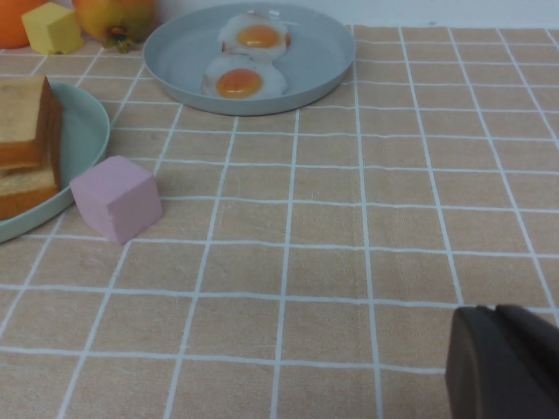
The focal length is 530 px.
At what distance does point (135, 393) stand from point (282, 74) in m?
0.31

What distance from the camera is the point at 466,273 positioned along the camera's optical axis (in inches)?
11.85

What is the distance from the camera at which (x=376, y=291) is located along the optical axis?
0.956 feet

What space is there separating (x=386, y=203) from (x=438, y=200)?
3.4 centimetres

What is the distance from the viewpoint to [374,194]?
0.35m

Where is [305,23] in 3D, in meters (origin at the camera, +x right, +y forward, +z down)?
(0.026, 0.528, -0.184)

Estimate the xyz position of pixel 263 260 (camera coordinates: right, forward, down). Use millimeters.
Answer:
(-9, 310, 30)

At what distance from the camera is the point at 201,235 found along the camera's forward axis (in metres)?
0.33

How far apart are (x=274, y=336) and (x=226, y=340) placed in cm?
2.5

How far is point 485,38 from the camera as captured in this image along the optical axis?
1.712 ft

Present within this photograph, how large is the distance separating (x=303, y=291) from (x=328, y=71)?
0.812 feet

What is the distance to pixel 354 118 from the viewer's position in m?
0.42

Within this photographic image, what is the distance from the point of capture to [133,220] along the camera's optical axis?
318 millimetres

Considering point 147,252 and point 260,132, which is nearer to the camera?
point 147,252

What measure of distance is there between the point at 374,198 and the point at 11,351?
0.23 metres

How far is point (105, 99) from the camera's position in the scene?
1.471 ft

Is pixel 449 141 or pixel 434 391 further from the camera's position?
pixel 449 141

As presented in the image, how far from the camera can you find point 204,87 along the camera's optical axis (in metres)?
0.45

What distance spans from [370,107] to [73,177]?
23.4 cm

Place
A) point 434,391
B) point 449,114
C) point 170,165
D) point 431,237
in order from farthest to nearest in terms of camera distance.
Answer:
point 449,114 > point 170,165 > point 431,237 > point 434,391

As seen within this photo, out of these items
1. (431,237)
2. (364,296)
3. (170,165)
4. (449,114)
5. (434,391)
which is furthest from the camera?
(449,114)

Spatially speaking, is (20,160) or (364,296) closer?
(364,296)

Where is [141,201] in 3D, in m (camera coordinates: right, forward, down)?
(-0.082, 0.316, -0.005)
